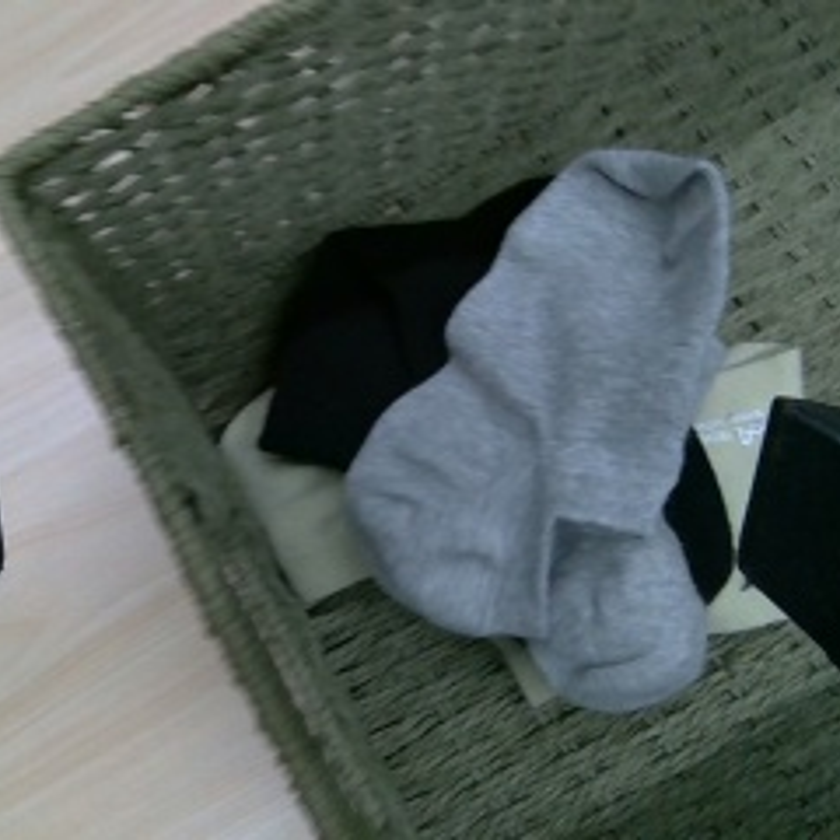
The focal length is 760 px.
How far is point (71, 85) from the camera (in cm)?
30.2
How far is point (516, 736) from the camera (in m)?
0.241
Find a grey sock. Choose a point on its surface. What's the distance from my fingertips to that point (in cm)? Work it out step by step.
Where the fingertips would meet: pixel (386, 433), depth ≈ 11.2 cm
Grey sock: pixel (516, 463), depth ≈ 21.0 cm
Forward = object depth − fingertip depth = 21.0 − 11.2 = 9.8 cm
Right of the fingertips ≈ 4.5 cm
Down from the fingertips ≈ 1.0 cm
Total distance = √(forward² + right² + down²) = √(9.8² + 4.5² + 1.0²) = 10.8 cm
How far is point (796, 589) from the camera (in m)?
0.088
